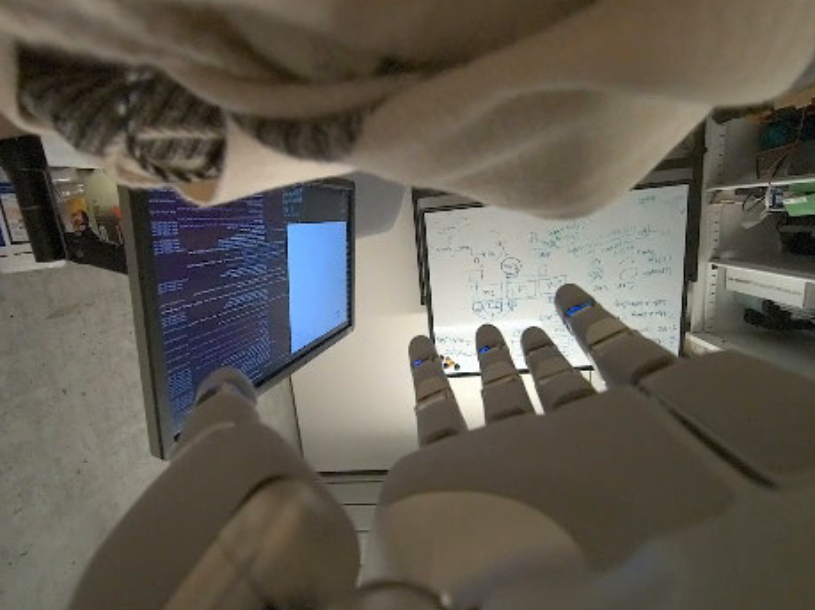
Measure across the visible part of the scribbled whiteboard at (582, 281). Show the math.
Real span ≈ 114.8 cm
Opposite edges: (430, 298), (682, 271)
Span in pixels = sqrt((682 - 430)^2 + (298 - 271)^2) = 253 px
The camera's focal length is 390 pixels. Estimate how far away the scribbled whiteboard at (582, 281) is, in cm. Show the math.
Distance from the camera = focal length * real span / span in pixels = 390 * 114.8 / 253 = 177.0 cm
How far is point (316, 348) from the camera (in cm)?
92.4
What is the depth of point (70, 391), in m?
1.089
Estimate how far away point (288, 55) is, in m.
0.062
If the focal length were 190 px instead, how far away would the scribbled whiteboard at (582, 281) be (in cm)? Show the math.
Distance from the camera = focal length * real span / span in pixels = 190 * 114.8 / 253 = 86.2 cm
